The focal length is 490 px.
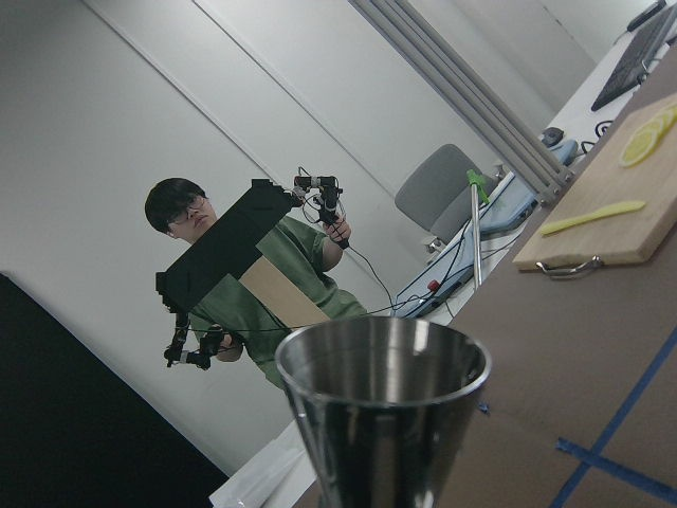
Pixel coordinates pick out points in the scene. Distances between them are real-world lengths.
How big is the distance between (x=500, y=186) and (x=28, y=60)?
93.68 inches

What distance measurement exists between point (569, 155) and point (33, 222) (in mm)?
2355

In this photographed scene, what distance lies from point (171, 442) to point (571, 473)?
2263 millimetres

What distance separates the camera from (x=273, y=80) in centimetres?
269.1

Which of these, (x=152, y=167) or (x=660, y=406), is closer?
(x=660, y=406)

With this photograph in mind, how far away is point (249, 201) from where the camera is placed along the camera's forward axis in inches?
52.00

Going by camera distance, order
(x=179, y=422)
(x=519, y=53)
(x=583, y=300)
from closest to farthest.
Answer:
1. (x=583, y=300)
2. (x=179, y=422)
3. (x=519, y=53)

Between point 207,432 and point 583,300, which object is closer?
point 583,300

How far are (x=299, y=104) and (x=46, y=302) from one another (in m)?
1.628

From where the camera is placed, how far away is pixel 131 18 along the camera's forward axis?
256.4 centimetres

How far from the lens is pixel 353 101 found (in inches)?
109.33

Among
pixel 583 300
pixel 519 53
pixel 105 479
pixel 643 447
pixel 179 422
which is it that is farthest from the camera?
pixel 519 53

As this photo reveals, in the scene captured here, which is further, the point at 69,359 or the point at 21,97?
the point at 21,97

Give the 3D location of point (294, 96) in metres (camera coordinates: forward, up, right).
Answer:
(2.704, 0.879, -0.244)

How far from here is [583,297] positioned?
0.547 metres

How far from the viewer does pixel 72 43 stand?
2.490 meters

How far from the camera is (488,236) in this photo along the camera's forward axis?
4.120 feet

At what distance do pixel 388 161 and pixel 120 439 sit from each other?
1.963 meters

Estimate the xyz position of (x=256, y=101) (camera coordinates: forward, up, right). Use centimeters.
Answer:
(266.7, 84.4, -44.7)

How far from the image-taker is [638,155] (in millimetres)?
648

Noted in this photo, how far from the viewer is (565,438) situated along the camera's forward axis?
412mm

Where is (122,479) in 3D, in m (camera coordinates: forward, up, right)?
(2.231, -1.015, -0.986)

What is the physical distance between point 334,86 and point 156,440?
2048 millimetres
